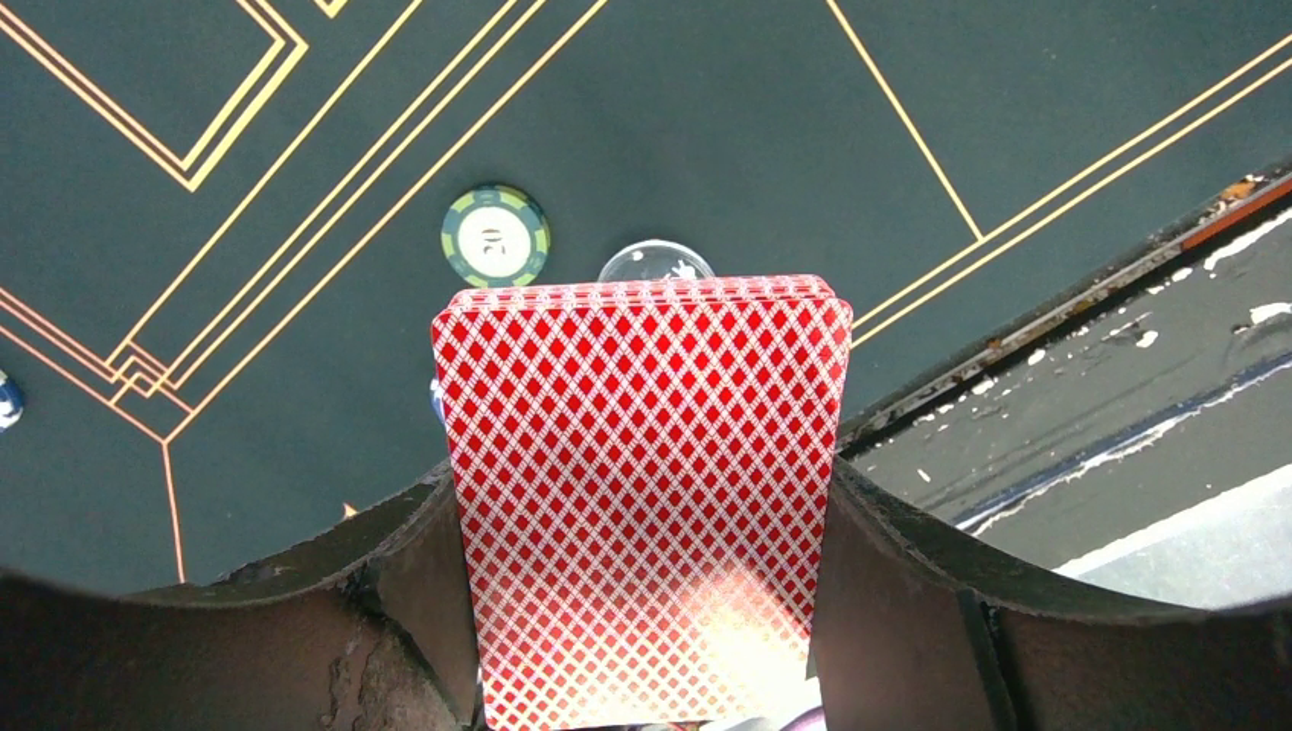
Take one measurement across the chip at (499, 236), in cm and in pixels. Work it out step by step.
Actual span ≈ 4.0 cm
Opposite edges: (442, 236), (549, 236)
Apparent span = 549 - 442 = 107 px
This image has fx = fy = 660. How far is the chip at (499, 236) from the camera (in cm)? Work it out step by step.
Depth = focal length * actual span / apparent span = 660 * 4.0 / 107 = 24.7 cm
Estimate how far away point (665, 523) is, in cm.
11.0
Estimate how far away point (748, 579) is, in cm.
11.6
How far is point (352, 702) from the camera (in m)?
0.07
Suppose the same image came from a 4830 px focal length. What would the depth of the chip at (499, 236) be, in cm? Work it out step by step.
Depth = focal length * actual span / apparent span = 4830 * 4.0 / 107 = 180.6 cm
